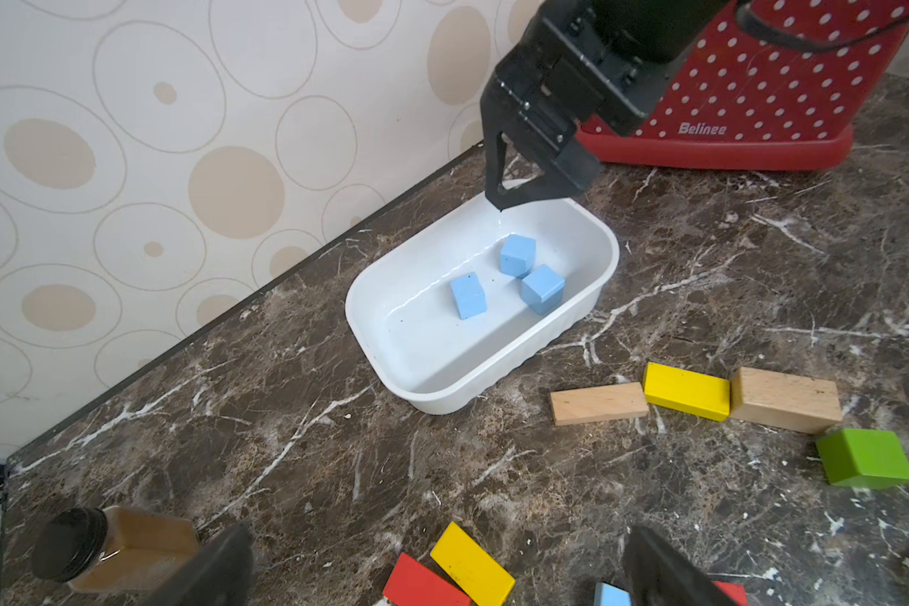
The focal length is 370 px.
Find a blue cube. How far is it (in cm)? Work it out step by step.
Location: (541, 286)
Edge pixels: (528, 304), (558, 274)
Apparent size = √((558 − 528)² + (304 − 274)²) = 42 px
Actual size ≈ 4.0 cm
Depth = focal length × actual size / apparent size = 370 × 4.0 / 42 = 35.2 cm
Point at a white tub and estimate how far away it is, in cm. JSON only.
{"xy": [437, 355], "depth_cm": 38.6}
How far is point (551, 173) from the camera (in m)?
0.18
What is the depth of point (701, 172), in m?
0.44
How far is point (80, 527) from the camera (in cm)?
25.7
